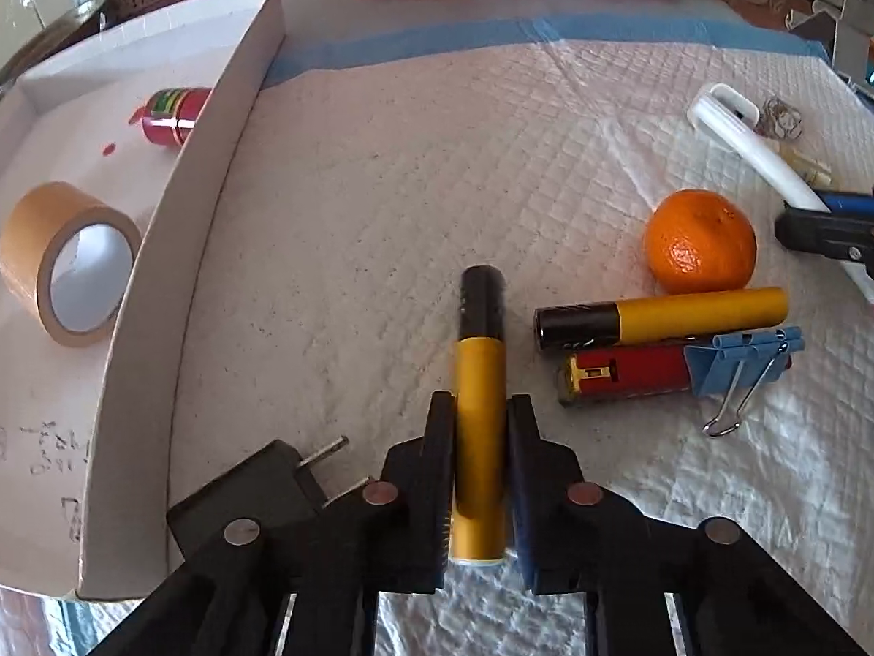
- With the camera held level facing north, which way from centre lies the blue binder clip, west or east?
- East.
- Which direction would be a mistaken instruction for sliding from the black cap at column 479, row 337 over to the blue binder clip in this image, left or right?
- Left.
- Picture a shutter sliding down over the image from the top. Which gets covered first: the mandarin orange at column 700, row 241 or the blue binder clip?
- The mandarin orange.
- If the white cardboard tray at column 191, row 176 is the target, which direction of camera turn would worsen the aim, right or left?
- Right.
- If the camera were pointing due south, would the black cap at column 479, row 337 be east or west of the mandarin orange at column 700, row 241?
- East.
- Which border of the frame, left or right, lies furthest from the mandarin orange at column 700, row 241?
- Left.
